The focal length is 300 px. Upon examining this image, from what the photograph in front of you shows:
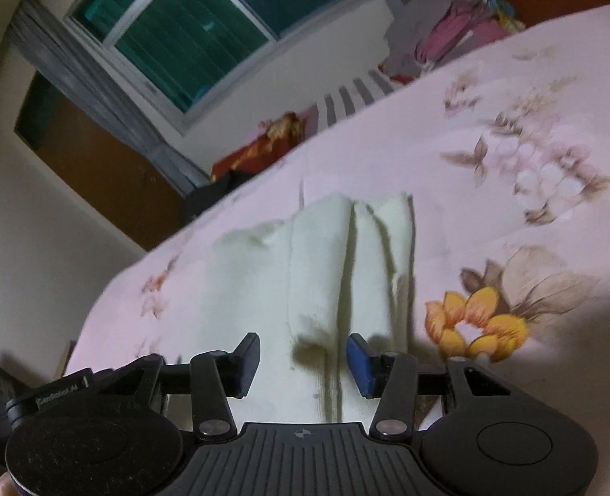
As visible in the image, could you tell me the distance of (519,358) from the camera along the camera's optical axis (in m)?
0.124

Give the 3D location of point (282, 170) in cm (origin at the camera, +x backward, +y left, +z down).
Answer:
(-47.8, 3.6, -12.6)

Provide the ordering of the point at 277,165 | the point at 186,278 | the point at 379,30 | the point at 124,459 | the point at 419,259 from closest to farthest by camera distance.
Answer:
1. the point at 124,459
2. the point at 419,259
3. the point at 186,278
4. the point at 277,165
5. the point at 379,30

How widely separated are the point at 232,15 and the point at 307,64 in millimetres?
593

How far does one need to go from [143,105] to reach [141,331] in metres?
1.933

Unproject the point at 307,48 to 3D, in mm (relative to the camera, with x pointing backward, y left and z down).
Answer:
(-1531, -16, -1211)

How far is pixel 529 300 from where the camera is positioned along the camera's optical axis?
5.49 inches

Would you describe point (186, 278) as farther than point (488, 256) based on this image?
Yes

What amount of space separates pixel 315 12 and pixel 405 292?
186.8cm

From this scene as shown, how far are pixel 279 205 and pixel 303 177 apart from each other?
0.052 meters

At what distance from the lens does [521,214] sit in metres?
0.175

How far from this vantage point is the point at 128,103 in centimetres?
164.6

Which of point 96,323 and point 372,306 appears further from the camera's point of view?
point 96,323

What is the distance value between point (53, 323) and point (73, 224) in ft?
2.994

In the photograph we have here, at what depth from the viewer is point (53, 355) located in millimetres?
1564

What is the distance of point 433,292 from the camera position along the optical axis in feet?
0.616

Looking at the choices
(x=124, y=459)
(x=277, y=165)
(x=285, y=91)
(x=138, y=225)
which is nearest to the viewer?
(x=124, y=459)

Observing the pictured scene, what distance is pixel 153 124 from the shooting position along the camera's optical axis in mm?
1816

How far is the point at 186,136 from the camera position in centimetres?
191.9

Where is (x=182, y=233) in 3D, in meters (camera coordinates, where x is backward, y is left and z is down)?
(-0.613, 0.266, -0.033)

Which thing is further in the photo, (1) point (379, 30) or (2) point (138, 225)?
(2) point (138, 225)

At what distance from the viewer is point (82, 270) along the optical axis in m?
2.065

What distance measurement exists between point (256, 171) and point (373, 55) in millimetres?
1082
